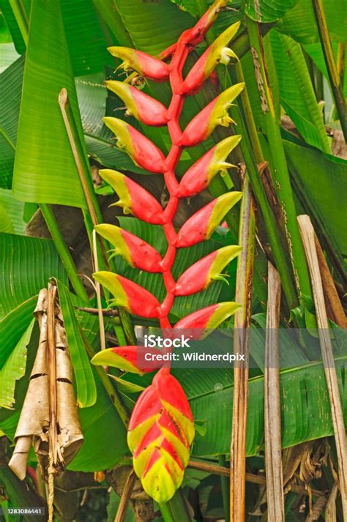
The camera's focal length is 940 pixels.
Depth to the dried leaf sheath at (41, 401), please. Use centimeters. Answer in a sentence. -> The dried leaf sheath at (41, 401) lies at roughly 130.4 cm from the camera.
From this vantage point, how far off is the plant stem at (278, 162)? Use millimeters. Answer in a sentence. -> In camera coordinates, the plant stem at (278, 162) has a depth of 1440 mm.
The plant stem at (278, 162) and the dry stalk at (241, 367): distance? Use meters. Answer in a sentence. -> The direct distance between the plant stem at (278, 162) and the dry stalk at (241, 367) works out to 0.320 m.
